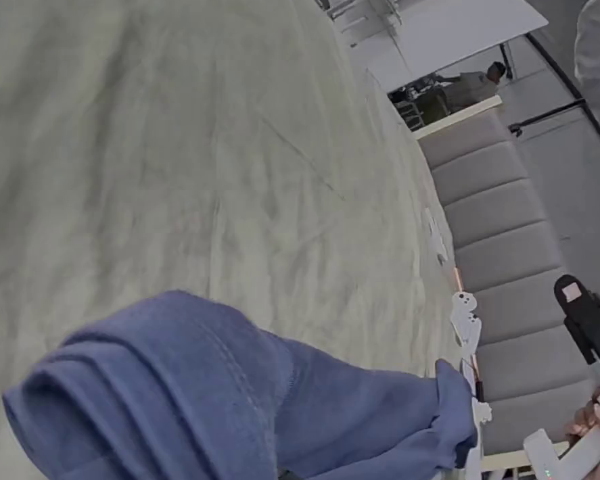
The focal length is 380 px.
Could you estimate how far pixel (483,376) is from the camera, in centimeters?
98.6 cm
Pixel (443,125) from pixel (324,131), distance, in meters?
1.065 m
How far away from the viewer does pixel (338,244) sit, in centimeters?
40.7 cm
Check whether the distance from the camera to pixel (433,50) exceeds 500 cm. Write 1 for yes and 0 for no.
0
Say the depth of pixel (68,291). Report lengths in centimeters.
13.8 cm
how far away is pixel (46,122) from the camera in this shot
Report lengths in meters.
0.153 m
